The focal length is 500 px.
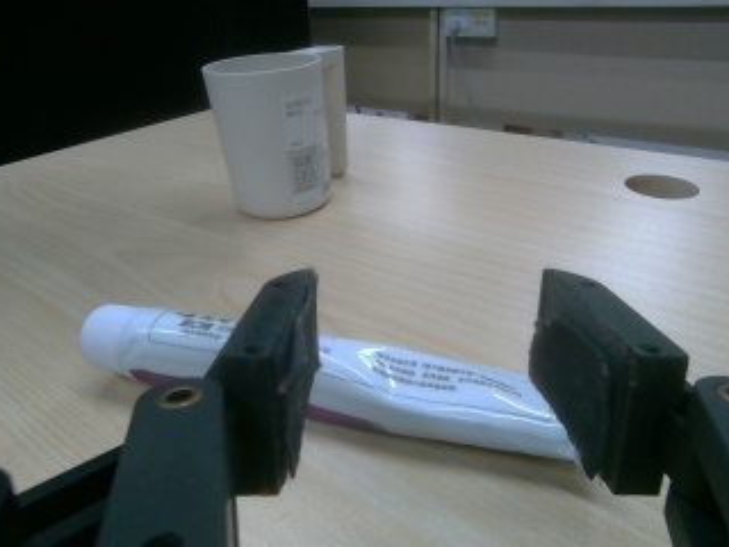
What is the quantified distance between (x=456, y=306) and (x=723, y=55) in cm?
142.7

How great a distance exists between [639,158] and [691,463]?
41.0 centimetres

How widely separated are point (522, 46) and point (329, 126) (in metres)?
1.373

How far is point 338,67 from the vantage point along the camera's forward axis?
14.15 inches

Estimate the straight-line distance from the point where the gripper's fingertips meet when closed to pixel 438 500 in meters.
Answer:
0.080

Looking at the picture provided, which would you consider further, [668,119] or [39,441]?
[668,119]

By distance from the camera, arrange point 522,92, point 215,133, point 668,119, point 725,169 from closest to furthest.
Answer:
point 725,169 → point 215,133 → point 668,119 → point 522,92

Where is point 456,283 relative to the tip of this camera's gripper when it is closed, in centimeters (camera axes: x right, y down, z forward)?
(3.6, -0.1, 15.1)

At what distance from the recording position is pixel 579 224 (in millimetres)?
312

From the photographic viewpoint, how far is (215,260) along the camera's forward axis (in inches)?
11.84

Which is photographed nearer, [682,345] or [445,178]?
[682,345]

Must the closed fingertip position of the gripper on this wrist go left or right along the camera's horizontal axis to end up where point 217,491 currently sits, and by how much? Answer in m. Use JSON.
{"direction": "left", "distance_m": 0.028}

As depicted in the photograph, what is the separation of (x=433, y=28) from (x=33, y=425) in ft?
5.513

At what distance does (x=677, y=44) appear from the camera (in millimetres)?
1264

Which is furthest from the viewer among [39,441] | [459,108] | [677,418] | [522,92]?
[459,108]

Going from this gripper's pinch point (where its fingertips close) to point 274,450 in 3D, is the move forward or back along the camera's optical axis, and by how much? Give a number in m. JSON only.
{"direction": "back", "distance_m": 0.038}

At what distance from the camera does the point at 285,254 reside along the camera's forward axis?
303 mm

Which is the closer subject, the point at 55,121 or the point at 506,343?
the point at 506,343

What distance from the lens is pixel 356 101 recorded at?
1.927 m

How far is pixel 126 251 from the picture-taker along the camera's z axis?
31.8cm

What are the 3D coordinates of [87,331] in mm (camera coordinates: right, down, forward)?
(-108, 23, 196)

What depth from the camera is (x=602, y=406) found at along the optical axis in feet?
0.247

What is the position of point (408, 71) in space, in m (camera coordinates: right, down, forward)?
(0.157, -0.709, 1.734)

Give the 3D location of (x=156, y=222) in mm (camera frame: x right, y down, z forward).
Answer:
(-147, -36, 354)

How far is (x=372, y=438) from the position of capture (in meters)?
0.179

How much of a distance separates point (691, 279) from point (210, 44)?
3.807 feet

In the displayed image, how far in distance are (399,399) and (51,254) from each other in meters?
0.269
